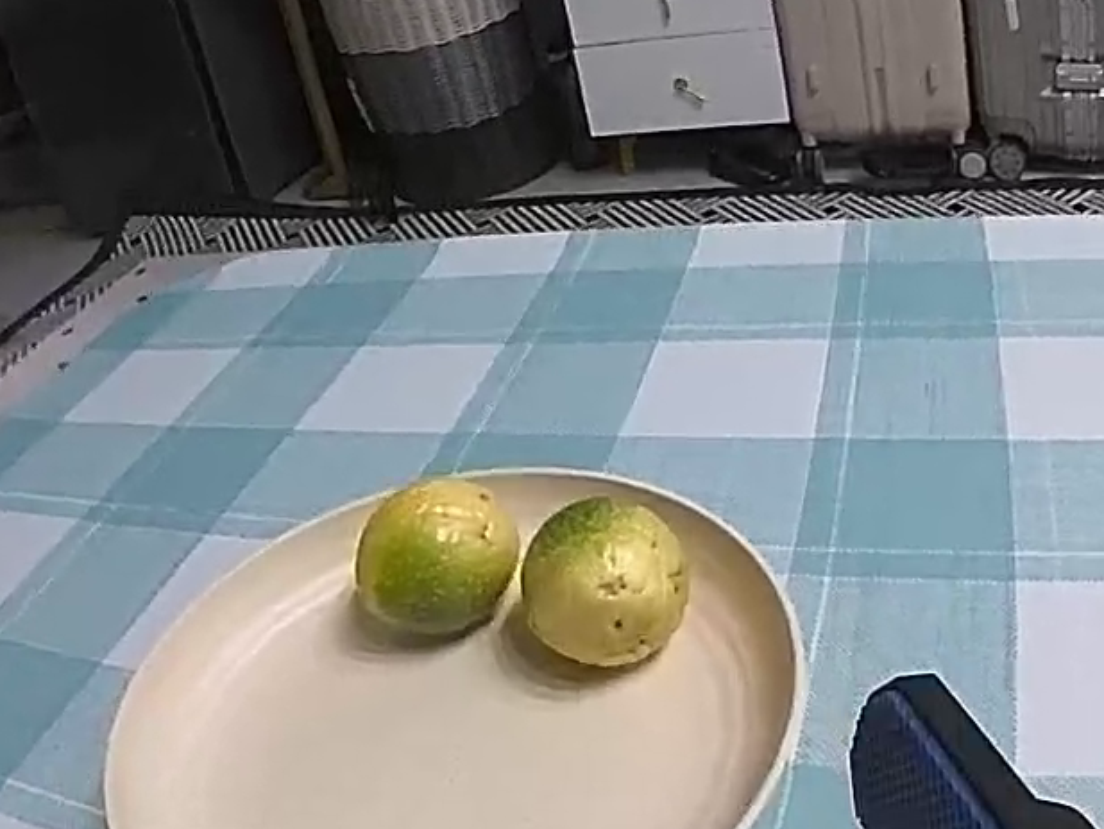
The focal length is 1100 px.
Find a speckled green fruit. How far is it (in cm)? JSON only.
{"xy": [603, 579], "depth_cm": 29.0}
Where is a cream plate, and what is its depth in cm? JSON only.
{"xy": [355, 813], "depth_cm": 28.9}
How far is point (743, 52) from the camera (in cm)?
161.3
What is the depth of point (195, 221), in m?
2.174
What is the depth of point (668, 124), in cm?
173.1
